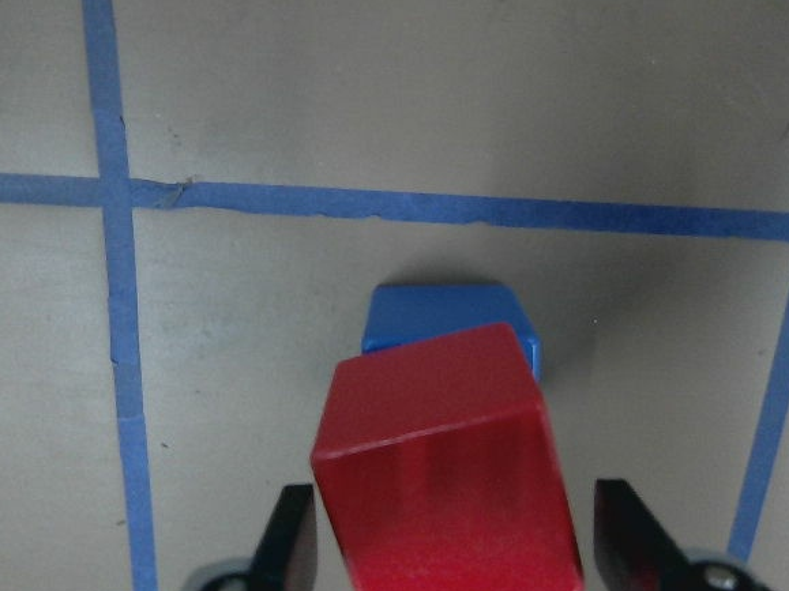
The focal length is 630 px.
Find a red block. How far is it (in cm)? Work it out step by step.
Location: (438, 471)
Edges: (326, 507), (554, 454)
Size in the image = sqrt((554 - 326)^2 + (507 - 454)^2) = 234 px
Physical size ≈ 4.8 cm
Depth = focal length * physical size / size in the image = 630 * 4.8 / 234 = 12.9 cm
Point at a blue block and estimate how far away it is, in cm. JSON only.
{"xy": [408, 312], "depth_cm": 19.2}
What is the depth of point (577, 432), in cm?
23.6
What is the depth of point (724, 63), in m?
0.199
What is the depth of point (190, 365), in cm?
22.9
